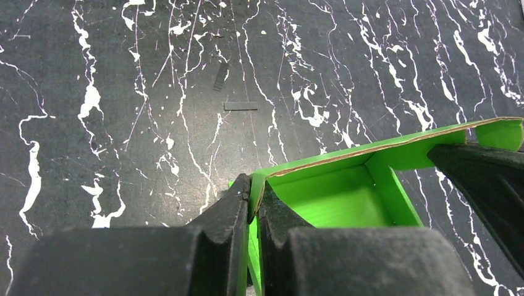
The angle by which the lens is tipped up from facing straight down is 24°.
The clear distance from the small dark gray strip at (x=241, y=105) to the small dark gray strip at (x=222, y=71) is 1.4 centimeters.
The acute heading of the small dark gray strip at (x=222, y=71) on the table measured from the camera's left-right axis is 77°.
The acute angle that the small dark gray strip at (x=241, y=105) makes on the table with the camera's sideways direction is 11°.
